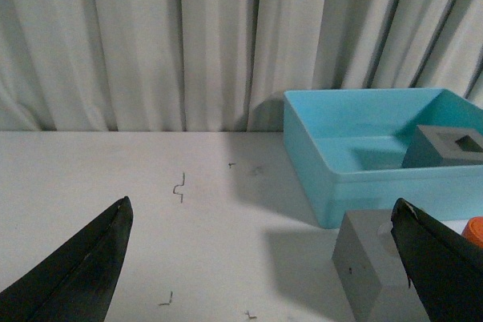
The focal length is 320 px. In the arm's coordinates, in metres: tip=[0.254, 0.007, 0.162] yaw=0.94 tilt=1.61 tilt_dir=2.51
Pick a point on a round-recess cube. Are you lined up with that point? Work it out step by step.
Round-recess cube: at (367, 262)
Spot straight below the gripper: below the picture
Gap right in the picture ~ 0.130 m
Gap up in the picture ~ 0.126 m
Picture right, in the arm's axes = (cos(yaw), sin(yaw)) = (cos(0.94), sin(0.94)) = (0.590, 0.808)
Picture up, in the arm's axes = (-sin(yaw), cos(yaw)) = (-0.808, 0.590)
Move = gap right * picture right + gap up * picture up = 0.130 * (0.590, 0.808) + 0.126 * (-0.808, 0.590) = (-0.025, 0.179) m
Target = tip + move = (0.254, 0.007) + (-0.025, 0.179) = (0.229, 0.186) m
Distance to move = sqrt((-0.025)**2 + 0.179**2) = 0.181 m
Lined up (within 0.02 m)? 0.181 >= 0.02, so no
